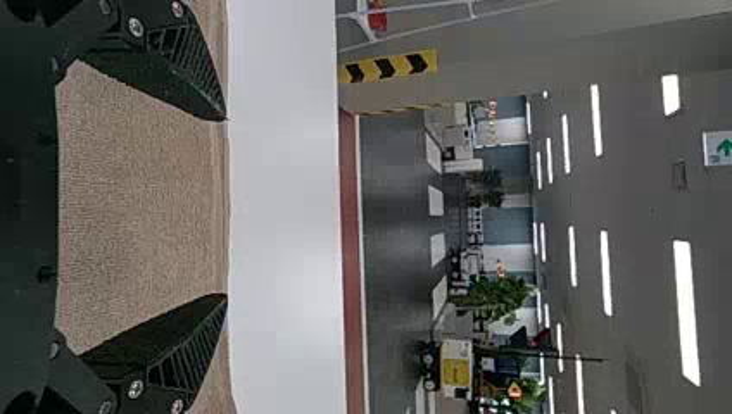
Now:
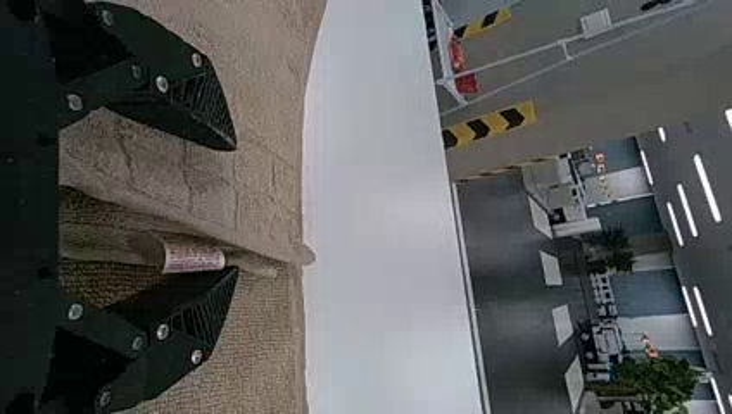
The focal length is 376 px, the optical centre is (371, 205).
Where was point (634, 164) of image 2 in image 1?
[519, 114]
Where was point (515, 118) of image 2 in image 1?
[419, 64]
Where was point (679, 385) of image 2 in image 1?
[514, 298]
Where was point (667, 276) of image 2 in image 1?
[525, 213]
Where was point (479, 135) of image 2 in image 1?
[384, 74]
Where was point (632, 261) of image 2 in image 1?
[502, 198]
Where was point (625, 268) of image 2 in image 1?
[496, 204]
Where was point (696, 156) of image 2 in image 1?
[564, 115]
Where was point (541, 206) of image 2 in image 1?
[436, 143]
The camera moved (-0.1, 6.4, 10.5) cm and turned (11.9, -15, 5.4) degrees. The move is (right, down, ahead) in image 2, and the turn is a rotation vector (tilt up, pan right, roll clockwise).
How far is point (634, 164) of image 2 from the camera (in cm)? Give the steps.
In image 1: (519, 114)
Lens distortion: small
With the camera's turn undone = (519, 114) rotated by (-11.9, 15, -5.4) degrees = (634, 167)
Disparity in y = 167 - 164 = 3 px, too small to triangulate
Depth by eye ≈ 1071.1 cm
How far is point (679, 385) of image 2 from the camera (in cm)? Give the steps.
In image 1: (514, 298)
Lens distortion: small
With the camera's turn undone = (514, 298) rotated by (-11.9, 15, -5.4) degrees = (677, 387)
Disparity in x = 677 - 679 = -2 px, too small to triangulate
Depth by eye ≈ 683.4 cm
